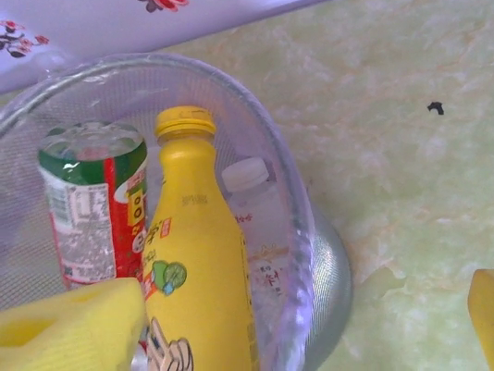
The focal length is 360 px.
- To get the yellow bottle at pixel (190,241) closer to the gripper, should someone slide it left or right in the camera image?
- Right.
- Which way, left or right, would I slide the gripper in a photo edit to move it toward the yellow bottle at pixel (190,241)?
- Left.
